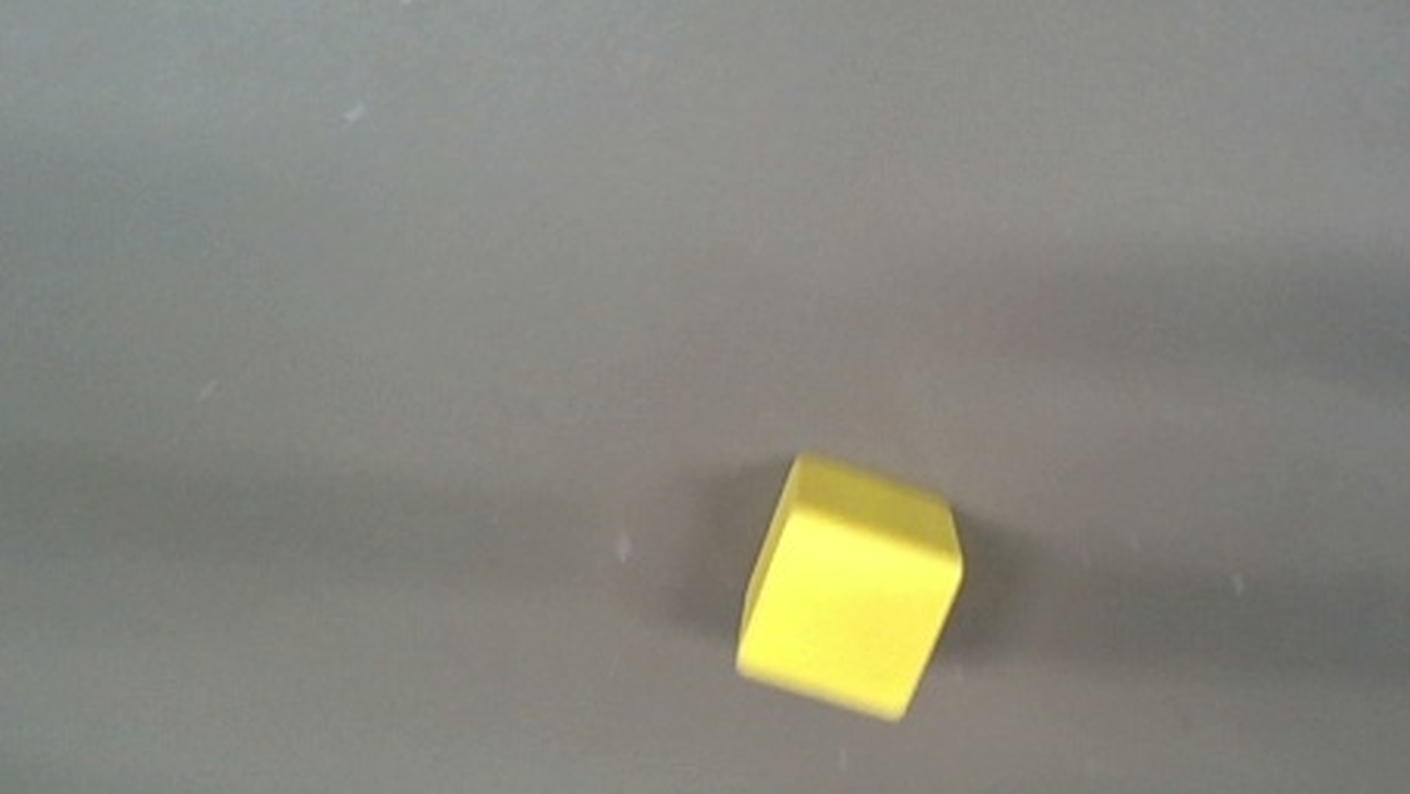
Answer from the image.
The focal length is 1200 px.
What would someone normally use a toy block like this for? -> Stacking and building
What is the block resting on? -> The block is resting on a plain grey surface.
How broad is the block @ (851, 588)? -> 5.4 cm.
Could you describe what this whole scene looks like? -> A single yellow block with slightly rounded edges sits on a plain grey surface. The surface has a few small pale marks and some soft, blurry shadows across it. Nothing else is in view.
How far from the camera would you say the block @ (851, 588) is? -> 32.5 cm.
